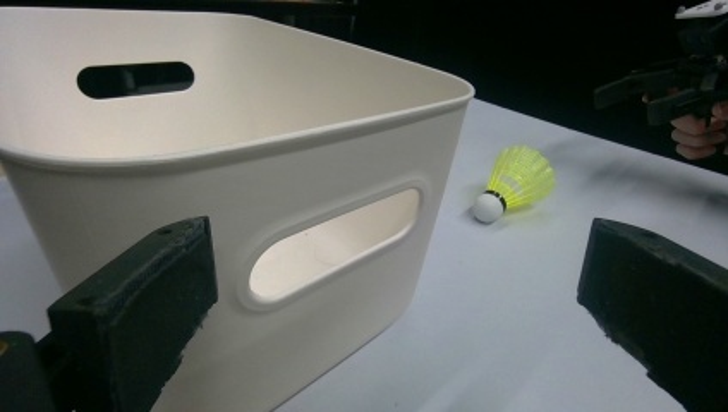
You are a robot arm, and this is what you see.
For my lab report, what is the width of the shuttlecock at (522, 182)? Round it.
About 7 cm.
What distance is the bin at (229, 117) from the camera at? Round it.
About 35 cm.
